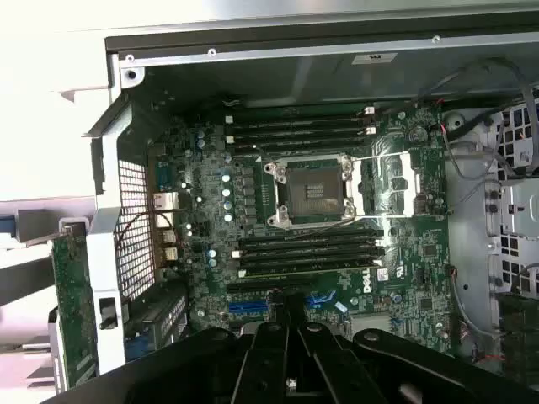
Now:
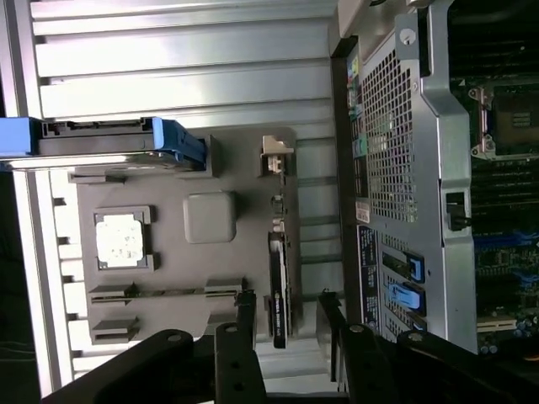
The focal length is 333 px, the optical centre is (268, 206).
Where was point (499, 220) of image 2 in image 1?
[298, 284]
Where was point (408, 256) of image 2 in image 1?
hidden
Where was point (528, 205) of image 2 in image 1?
[325, 270]
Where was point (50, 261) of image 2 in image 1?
out of view
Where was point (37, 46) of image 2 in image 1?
out of view
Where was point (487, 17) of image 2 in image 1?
[276, 101]
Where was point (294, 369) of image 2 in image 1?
out of view
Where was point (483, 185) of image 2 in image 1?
[282, 252]
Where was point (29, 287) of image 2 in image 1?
out of view
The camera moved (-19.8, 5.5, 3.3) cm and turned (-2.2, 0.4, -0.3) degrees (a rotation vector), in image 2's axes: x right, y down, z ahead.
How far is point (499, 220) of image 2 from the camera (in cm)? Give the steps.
Match in image 1: (298, 284)
Lens distortion: small
With the camera's turn undone = (298, 284) rotated by (2.2, -0.4, 0.3) degrees = (295, 271)
Disparity in x = 295 - 499 = -204 px
Pixels from centre = 295 - 268 = 27 px
Depth = (focal length · move right - pixels from centre · move ahead) / disparity = (333 · (-19.8) - 27 · 3.3) / (-204) = (-6593.4 - 89.1) / (-204) = -6682.5 / (-204) = 32.8 cm
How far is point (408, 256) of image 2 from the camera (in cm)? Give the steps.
Match in image 1: hidden, so can't triangulate
Estimated depth ≈ 21.0 cm
